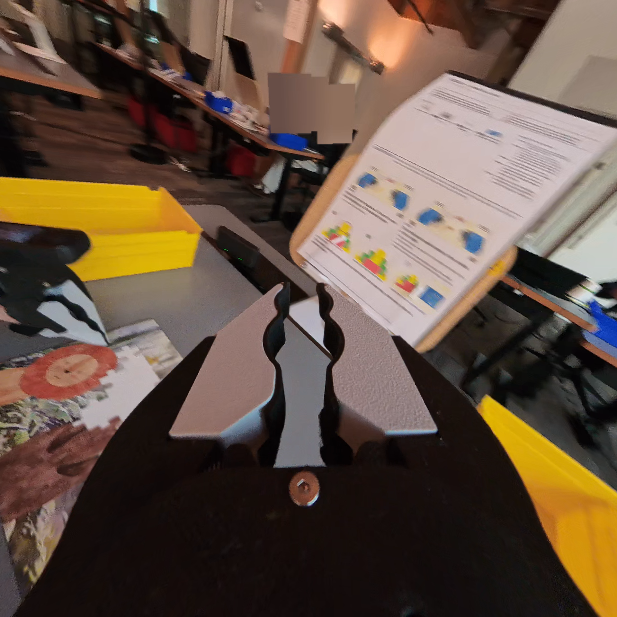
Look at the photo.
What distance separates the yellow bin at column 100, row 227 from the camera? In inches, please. Around 23.7 inches.
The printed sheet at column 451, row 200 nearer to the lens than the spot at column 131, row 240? Yes.
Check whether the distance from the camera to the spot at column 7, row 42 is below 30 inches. No.
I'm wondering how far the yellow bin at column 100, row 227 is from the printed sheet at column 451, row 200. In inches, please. Around 28.7 inches.
